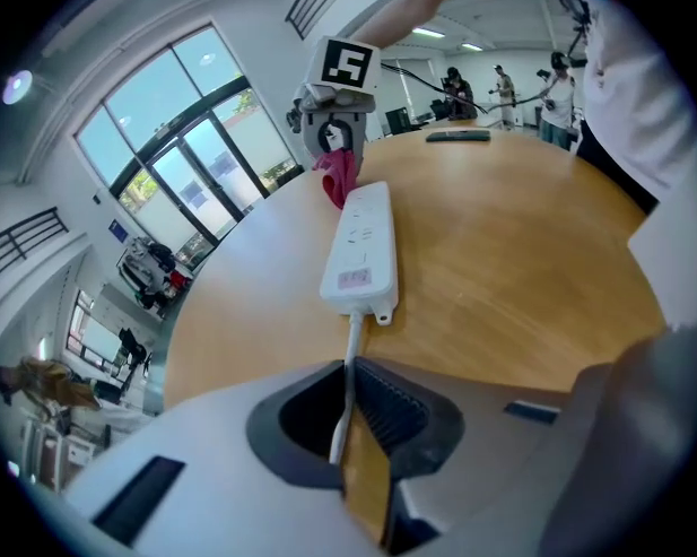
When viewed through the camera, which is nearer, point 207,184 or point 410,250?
point 410,250

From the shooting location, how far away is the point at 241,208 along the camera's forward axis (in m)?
3.244

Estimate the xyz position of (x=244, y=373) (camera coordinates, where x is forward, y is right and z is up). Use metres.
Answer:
(0.136, -0.098, -0.090)

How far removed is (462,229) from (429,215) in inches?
1.68

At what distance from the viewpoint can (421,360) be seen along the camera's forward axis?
0.096m

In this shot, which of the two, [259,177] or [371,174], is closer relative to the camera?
[371,174]

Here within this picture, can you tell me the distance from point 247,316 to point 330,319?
0.371 feet

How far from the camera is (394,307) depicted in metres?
0.124

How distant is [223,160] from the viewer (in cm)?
260.1

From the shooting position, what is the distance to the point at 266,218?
403 millimetres

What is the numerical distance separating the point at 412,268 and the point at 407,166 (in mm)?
257

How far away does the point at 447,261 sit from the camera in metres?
0.130

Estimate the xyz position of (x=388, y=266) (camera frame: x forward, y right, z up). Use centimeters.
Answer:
(12.3, 2.9, 0.9)

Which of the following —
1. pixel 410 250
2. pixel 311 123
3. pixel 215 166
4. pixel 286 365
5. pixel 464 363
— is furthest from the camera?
pixel 215 166

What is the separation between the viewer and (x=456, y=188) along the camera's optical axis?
0.187 m

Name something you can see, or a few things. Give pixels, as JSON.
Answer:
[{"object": "cord", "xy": [350, 365]}]

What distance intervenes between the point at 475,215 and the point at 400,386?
177 millimetres

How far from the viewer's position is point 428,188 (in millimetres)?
208
